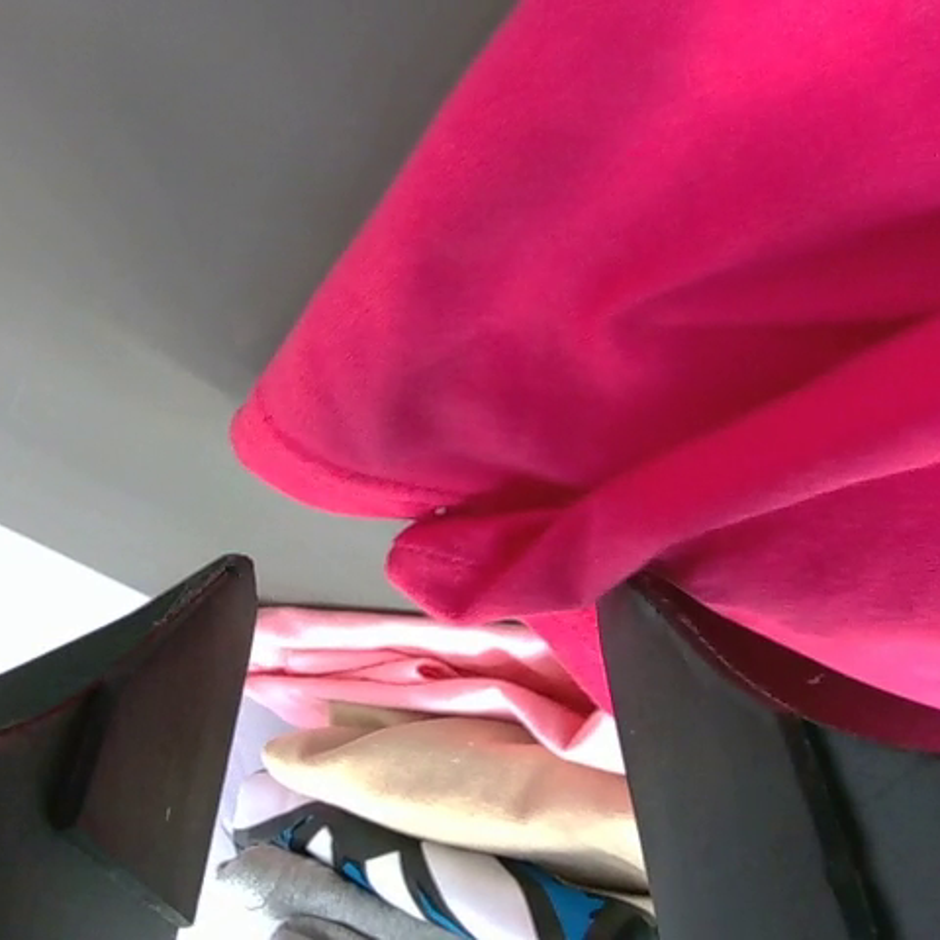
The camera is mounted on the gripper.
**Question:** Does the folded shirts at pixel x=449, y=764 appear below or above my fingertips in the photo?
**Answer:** below

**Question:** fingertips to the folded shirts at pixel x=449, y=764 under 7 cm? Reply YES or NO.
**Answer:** NO

